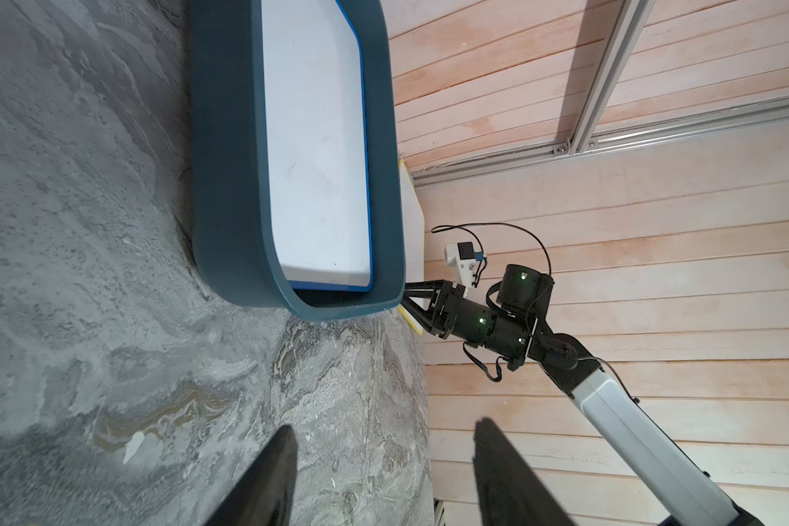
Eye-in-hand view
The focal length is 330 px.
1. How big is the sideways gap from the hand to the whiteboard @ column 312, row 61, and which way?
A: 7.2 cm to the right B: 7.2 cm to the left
B
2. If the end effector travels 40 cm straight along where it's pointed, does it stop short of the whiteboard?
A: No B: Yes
A
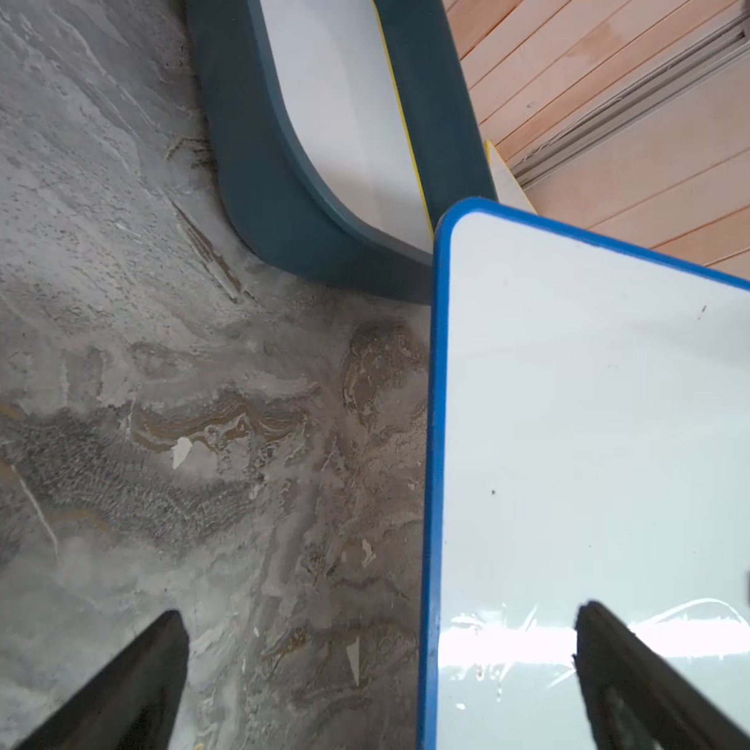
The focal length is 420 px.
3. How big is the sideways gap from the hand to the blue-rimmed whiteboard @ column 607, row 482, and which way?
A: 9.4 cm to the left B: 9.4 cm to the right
B
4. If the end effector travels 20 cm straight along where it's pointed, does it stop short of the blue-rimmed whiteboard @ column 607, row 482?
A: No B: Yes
A
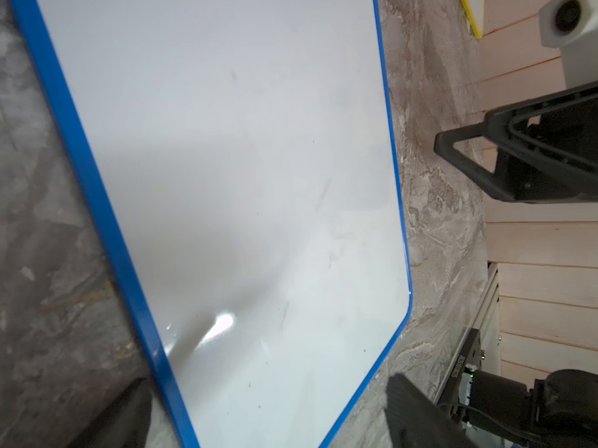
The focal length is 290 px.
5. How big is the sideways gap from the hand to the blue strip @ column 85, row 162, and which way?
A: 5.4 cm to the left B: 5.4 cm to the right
A
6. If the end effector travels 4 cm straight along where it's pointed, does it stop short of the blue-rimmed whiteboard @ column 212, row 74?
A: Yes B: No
A
